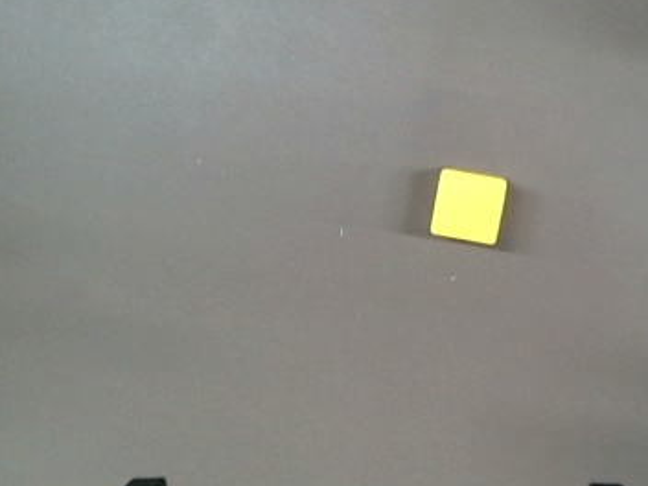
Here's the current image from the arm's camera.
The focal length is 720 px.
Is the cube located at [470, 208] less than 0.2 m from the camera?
No
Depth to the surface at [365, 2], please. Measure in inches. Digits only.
22.1
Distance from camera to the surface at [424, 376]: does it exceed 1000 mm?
No
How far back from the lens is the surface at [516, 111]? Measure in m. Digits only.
0.548
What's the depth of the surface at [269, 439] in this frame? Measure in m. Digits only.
0.628
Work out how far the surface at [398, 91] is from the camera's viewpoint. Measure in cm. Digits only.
56.6
